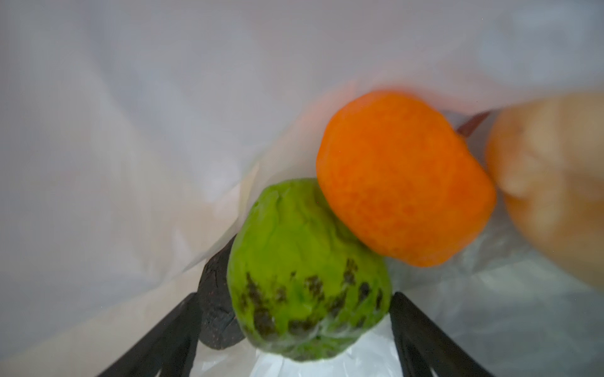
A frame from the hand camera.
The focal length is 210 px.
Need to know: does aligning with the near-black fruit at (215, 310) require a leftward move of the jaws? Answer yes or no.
yes
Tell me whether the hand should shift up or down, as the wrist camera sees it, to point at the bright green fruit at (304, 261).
up
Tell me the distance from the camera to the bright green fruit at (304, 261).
6.5 centimeters
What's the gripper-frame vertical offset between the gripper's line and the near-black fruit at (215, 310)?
down 4.0 centimeters
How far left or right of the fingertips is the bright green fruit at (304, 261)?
right 0.2 centimeters
